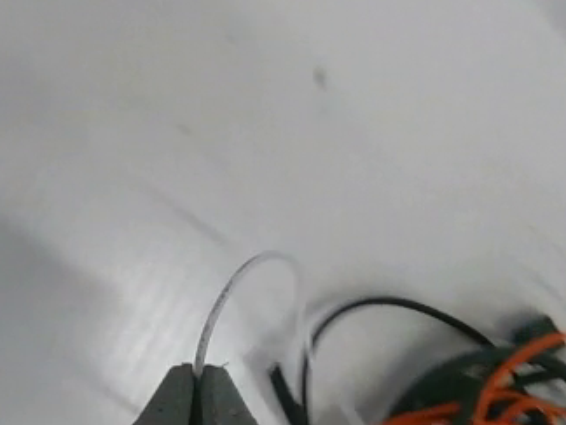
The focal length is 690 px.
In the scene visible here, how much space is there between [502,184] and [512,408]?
3.28 inches

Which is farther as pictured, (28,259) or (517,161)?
(517,161)

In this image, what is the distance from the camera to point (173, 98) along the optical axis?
22.2 centimetres

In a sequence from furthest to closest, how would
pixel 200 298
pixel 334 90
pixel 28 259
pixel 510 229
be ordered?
1. pixel 510 229
2. pixel 334 90
3. pixel 200 298
4. pixel 28 259

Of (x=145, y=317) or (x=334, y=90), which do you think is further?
(x=334, y=90)

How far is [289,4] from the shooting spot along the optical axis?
23.8cm

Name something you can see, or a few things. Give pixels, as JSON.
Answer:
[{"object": "thin white cable", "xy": [231, 282]}]

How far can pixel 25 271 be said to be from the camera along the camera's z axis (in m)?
0.202

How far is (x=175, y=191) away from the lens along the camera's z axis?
0.221 meters

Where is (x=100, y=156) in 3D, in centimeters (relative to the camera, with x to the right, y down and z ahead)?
(-5.7, -1.7, 21.2)

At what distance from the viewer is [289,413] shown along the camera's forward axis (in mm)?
226

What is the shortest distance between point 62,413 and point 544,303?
0.188m

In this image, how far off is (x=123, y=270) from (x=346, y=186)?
83mm

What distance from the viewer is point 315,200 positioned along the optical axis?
240mm

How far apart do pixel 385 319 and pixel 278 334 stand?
42 millimetres

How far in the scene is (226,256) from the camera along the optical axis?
227mm

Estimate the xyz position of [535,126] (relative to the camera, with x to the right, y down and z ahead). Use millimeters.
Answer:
(95, -31, 277)

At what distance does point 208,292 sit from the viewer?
8.84 inches
